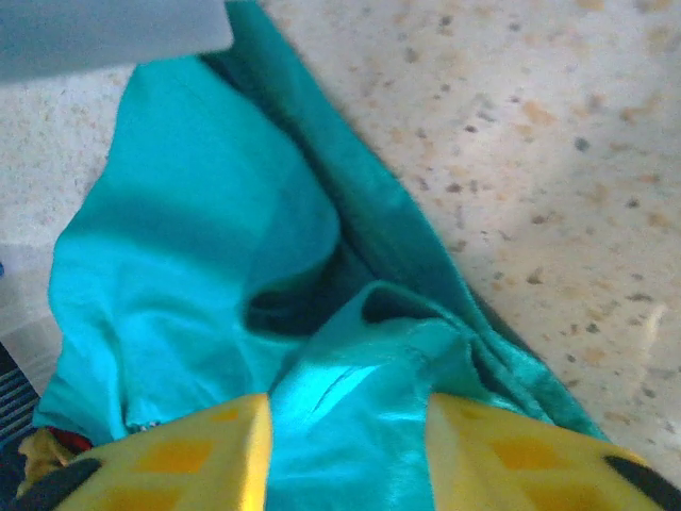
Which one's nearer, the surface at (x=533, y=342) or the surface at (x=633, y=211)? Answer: the surface at (x=633, y=211)
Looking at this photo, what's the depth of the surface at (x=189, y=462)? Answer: about 6.9 centimetres
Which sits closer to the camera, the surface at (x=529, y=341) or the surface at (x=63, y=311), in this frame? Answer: the surface at (x=529, y=341)
